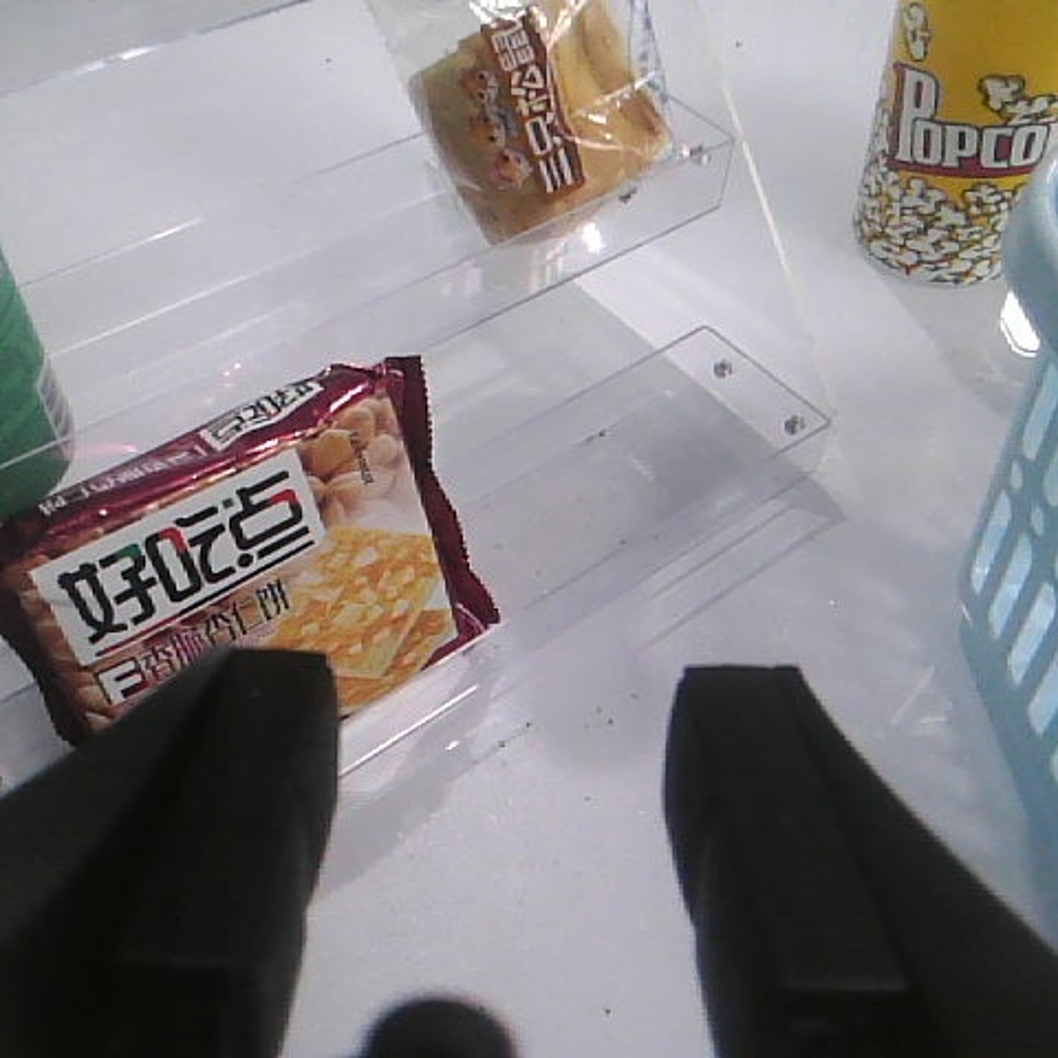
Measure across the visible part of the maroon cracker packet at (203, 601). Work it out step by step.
Physical size ≈ 13.4 cm
Opposite edges: (38, 681), (440, 489)
Apparent size = √((440 − 38)² + (681 − 489)²) = 445 px
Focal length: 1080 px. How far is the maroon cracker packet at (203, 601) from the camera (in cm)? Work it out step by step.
Distance = focal length × physical size / apparent size = 1080 × 13.4 / 445 = 32.5 cm
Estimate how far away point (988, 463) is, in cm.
48.1
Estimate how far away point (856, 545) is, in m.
0.452
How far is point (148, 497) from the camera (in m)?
0.304
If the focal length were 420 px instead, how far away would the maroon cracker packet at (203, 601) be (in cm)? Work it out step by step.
Distance = focal length × physical size / apparent size = 420 × 13.4 / 445 = 12.6 cm
